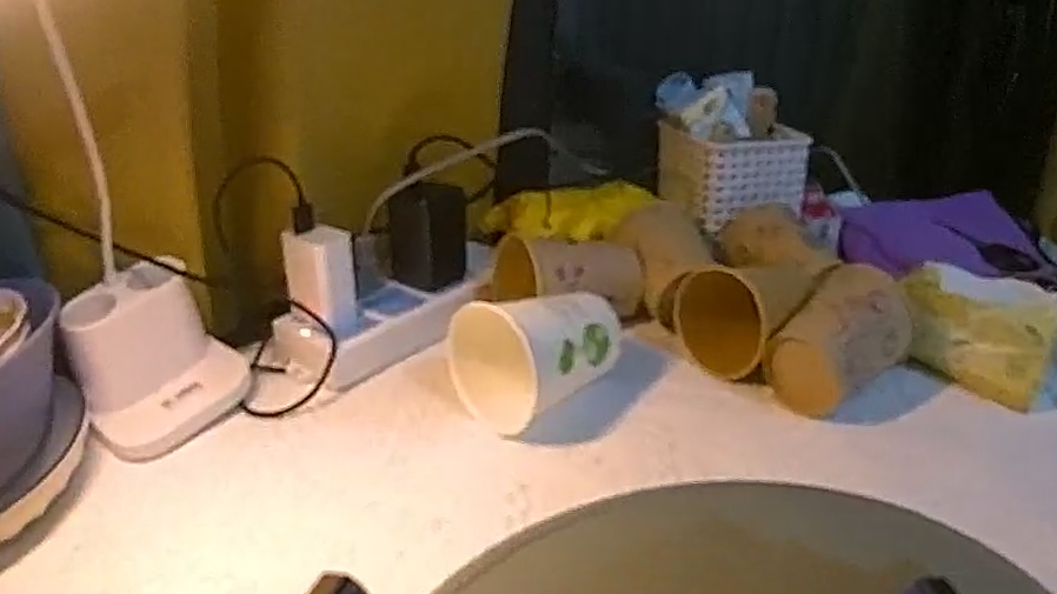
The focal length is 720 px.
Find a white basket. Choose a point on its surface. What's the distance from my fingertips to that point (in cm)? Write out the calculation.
Where the fingertips would meet: at (626, 584), depth ≈ 13.1 cm
White basket: at (706, 178), depth ≈ 52.9 cm
Ahead = object depth - fingertip depth = 52.9 - 13.1 = 39.8 cm
Right of the fingertips ≈ 6.0 cm
Down from the fingertips ≈ -20.1 cm
Total distance = sqrt(ahead^2 + right^2 + down^2) = sqrt(39.8^2 + 6.0^2 + (-20.1)^2) = 45.0 cm
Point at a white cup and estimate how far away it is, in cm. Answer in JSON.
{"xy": [517, 359], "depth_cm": 36.6}
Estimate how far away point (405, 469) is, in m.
0.356
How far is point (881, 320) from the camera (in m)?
0.407
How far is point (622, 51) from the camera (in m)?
0.621
